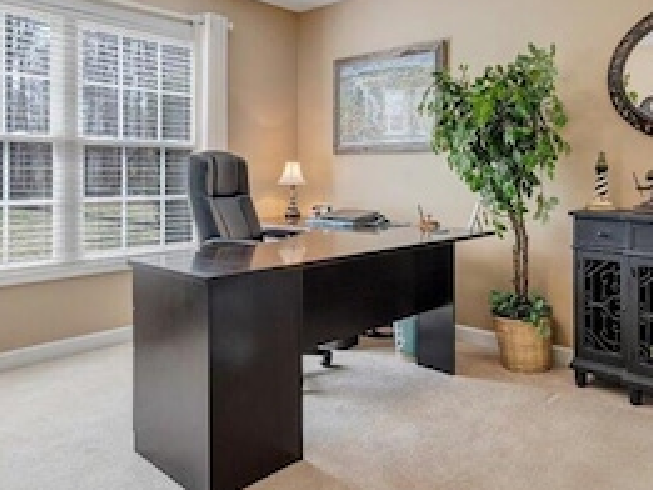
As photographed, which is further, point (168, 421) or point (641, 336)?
point (641, 336)

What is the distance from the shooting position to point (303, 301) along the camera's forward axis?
277 centimetres

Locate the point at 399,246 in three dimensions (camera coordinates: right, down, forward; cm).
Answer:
(37, -1, 296)

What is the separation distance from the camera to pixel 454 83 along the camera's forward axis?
3.43 m

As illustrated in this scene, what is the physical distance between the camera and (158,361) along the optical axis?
247cm

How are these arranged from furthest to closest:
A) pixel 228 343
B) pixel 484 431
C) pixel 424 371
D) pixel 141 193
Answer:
pixel 141 193, pixel 424 371, pixel 484 431, pixel 228 343

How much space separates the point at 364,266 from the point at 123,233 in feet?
6.73

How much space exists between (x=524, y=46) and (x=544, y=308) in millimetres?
1644

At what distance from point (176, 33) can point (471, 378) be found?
3.09 metres

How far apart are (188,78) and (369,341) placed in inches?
91.1

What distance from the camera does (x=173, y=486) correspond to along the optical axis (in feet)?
7.97

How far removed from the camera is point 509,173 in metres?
3.30

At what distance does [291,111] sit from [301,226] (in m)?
1.20

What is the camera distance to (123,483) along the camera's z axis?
8.07 feet

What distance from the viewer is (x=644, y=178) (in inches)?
124

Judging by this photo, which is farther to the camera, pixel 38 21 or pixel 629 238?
pixel 38 21

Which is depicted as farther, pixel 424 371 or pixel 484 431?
pixel 424 371

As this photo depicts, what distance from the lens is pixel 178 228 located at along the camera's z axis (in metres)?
4.70

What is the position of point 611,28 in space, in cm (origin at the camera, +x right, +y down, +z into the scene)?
(164, -124, 322)

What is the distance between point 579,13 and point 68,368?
364 centimetres

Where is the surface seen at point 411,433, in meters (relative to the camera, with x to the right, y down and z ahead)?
(0.40, 0.81, 2.76)

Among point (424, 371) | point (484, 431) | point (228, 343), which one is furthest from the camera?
point (424, 371)

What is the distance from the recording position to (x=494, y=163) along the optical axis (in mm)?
3320
